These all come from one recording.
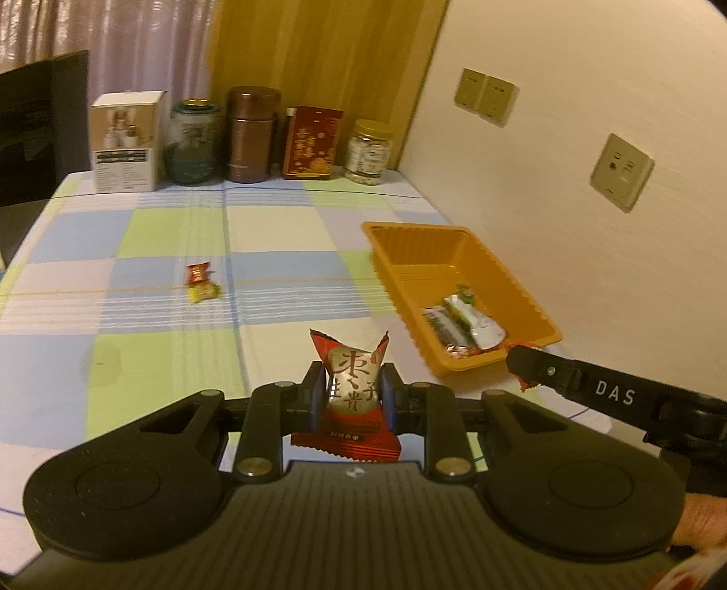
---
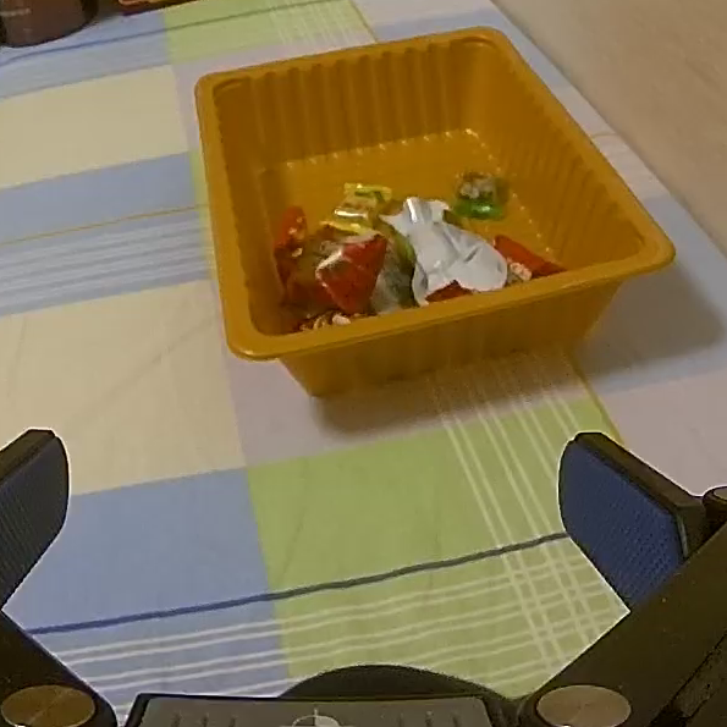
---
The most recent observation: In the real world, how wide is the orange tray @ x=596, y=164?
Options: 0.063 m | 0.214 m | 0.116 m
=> 0.214 m
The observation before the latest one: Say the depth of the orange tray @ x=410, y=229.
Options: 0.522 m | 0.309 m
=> 0.522 m
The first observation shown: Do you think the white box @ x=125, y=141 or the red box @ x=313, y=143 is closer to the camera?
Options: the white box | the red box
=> the white box
